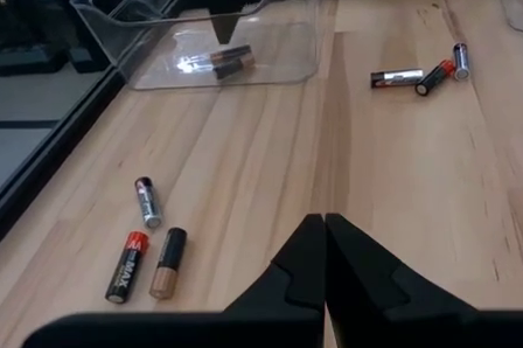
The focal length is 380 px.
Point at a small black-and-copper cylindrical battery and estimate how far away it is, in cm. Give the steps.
Pixel: (172, 253)
Endpoints: (159, 297), (179, 228)
Apparent span = √((179 − 159)² + (297 − 228)²) = 72 px
True span ≈ 4.8 cm
Depth = focal length × true span / apparent span = 380 × 4.8 / 72 = 25.3 cm
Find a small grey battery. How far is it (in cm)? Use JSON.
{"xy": [143, 183], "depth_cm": 30.4}
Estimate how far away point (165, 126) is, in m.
0.378
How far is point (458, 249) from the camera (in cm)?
23.7
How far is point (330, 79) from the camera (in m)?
0.395
